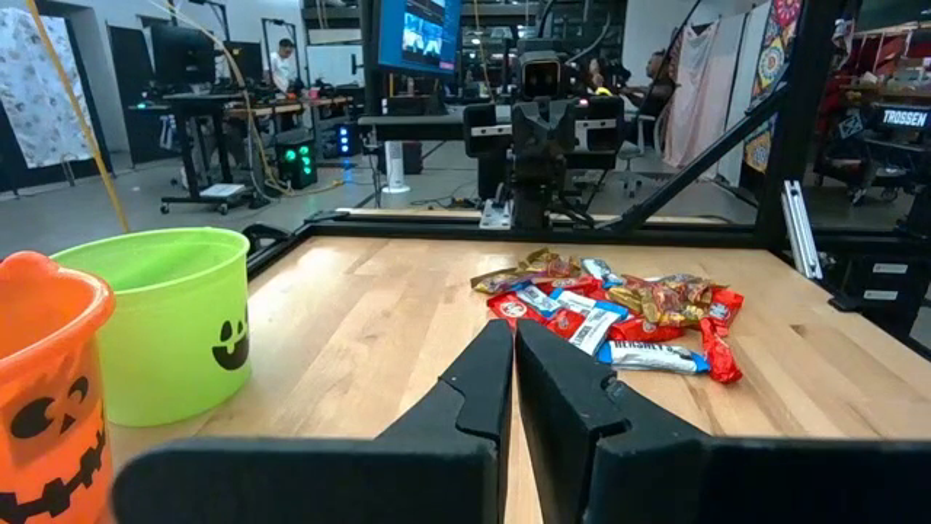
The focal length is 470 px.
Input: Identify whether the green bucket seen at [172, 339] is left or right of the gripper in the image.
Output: left
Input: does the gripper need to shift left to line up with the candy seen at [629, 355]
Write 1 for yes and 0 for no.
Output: 0
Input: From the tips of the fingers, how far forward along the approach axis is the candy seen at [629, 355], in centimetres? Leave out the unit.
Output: 26.8
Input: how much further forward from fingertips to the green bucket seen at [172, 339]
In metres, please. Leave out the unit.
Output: 0.193
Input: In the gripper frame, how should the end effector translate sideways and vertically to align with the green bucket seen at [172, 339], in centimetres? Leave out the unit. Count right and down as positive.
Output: [-21.8, 10.5]
